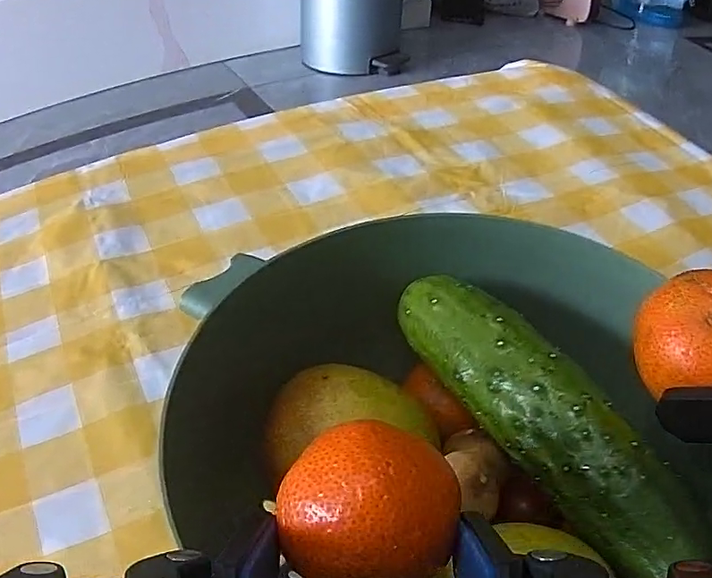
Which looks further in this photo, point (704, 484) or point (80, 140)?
point (80, 140)

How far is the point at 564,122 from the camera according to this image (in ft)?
1.65

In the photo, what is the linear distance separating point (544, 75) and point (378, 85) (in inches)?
38.92

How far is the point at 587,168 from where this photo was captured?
44.9cm

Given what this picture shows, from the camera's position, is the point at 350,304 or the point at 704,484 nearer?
the point at 704,484

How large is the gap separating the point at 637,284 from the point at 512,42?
174.6cm

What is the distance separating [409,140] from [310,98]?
1049 mm

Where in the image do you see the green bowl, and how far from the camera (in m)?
[227,346], 0.215 m

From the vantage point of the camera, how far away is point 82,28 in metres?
1.39

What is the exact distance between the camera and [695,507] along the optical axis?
17.4 centimetres

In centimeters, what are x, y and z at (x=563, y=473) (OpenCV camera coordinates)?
(6.2, 5.4, 18.6)

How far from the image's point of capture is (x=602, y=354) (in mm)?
258

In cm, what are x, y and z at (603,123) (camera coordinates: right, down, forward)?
(20.1, -14.0, 51.2)

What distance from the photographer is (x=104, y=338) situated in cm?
31.6

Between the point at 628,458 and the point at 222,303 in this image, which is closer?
the point at 628,458

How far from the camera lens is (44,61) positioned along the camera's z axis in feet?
4.55

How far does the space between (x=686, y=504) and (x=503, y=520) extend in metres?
0.06

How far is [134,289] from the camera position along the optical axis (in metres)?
0.34
